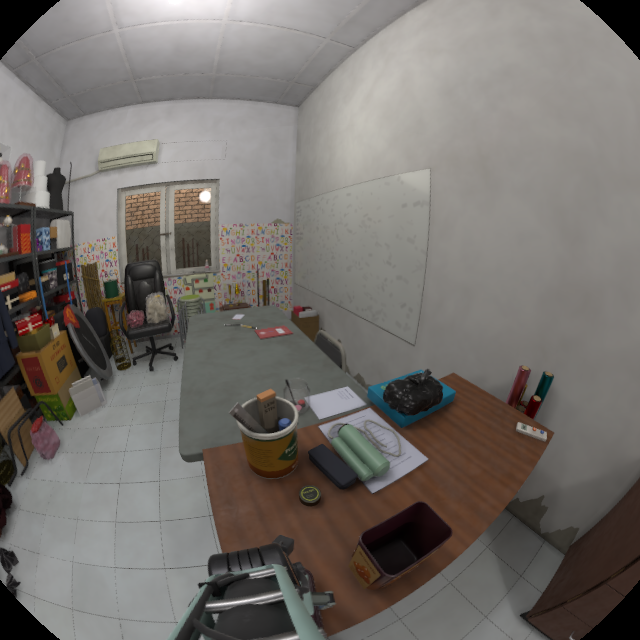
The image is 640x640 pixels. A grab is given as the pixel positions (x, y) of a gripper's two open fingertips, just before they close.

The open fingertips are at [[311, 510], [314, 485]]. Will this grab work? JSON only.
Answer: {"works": true}

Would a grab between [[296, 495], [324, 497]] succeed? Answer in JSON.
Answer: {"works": true}

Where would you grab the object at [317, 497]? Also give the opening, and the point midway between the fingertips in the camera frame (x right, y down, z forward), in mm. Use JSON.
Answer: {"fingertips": [[295, 497], [324, 497]], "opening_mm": 71, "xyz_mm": [-25, 432, 498]}

